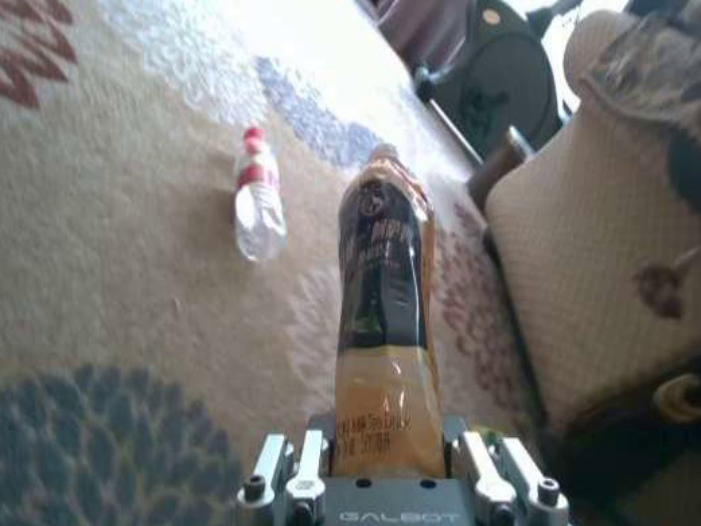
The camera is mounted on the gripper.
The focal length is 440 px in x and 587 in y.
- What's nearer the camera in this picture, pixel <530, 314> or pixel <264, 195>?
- pixel <264, 195>
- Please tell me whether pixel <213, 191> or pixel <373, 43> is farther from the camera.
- pixel <373, 43>
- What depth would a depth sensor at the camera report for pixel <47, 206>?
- approx. 423 mm
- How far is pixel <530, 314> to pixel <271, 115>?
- approx. 716 mm
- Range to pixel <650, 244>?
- approx. 896 mm
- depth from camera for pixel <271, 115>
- approx. 872 mm
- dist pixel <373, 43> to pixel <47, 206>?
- approx. 1846 mm
